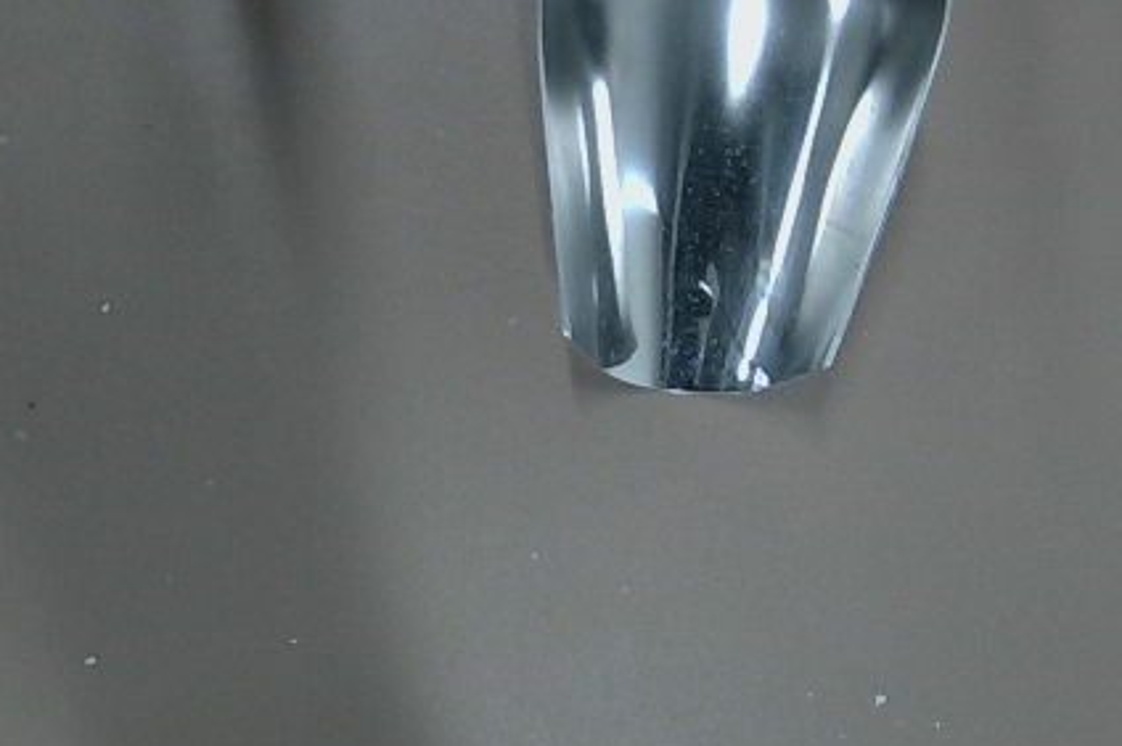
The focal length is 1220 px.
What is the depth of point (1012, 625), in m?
0.34
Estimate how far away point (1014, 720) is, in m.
0.34
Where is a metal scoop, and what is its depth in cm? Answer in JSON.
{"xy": [744, 112], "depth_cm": 30.2}
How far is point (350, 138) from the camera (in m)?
0.33
